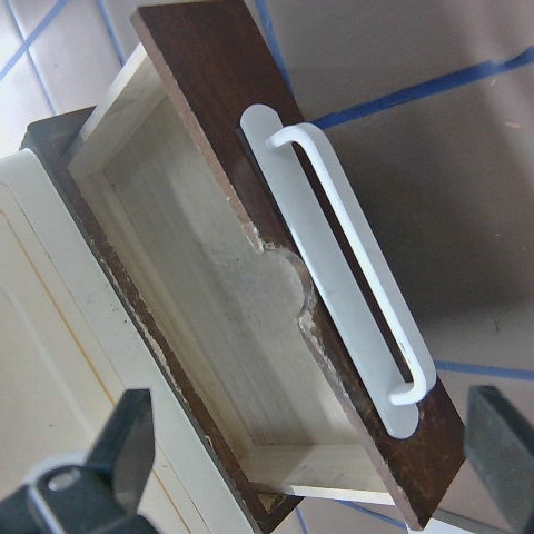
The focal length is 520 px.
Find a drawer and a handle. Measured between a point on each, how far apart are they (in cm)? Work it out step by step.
Drawer: at (152, 169), depth ≈ 41.6 cm
Handle: at (308, 136), depth ≈ 26.1 cm
Gap in the image plane ≈ 11.4 cm
Depth gap = 41.6 − 26.1 = 15.5 cm
Distance = √(gap in the image plane² + depth gap²) = √(11.4² + 15.5²) = 19.2 cm
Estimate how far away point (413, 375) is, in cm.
27.0
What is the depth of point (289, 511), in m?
0.388
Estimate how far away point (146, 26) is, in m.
0.259
